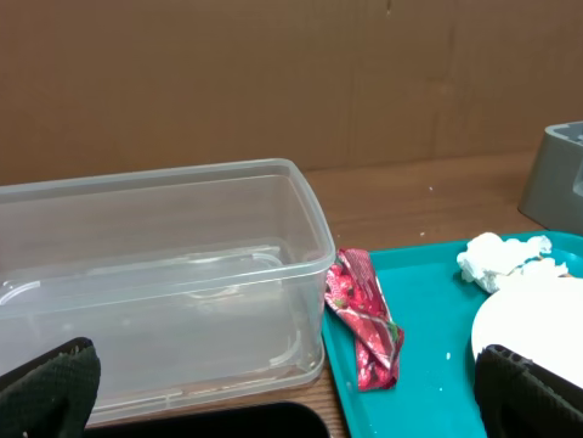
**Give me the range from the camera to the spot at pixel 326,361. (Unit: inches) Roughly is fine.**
12 inches

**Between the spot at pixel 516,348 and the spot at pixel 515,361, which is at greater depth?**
the spot at pixel 516,348

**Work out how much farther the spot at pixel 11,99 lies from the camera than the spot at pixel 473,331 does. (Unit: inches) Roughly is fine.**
9 inches

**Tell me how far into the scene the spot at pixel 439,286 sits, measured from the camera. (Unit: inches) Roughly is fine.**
15 inches

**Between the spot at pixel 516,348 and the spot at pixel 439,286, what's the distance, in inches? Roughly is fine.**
4 inches

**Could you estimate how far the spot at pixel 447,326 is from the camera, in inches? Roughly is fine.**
13 inches

